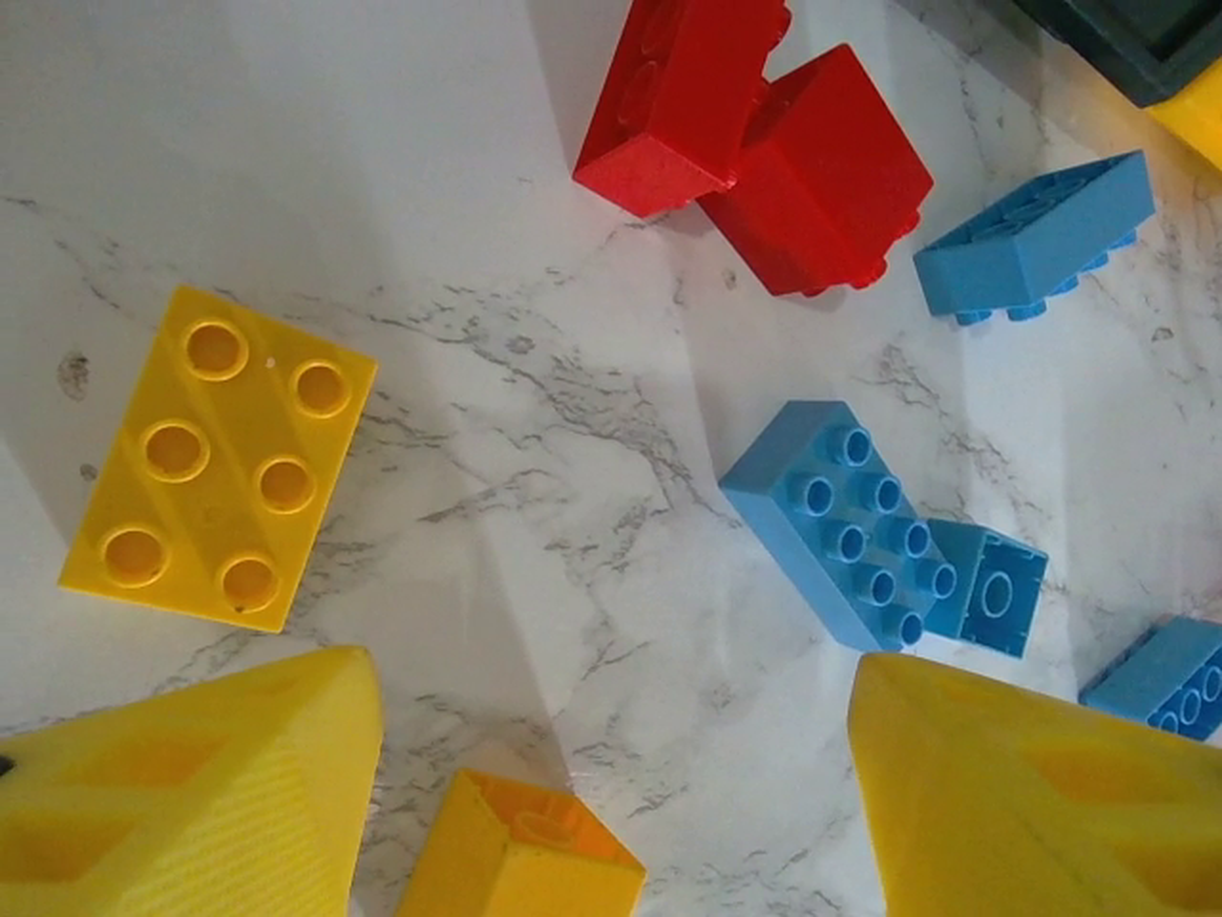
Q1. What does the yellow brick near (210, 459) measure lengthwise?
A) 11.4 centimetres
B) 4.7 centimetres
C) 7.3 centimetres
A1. B)

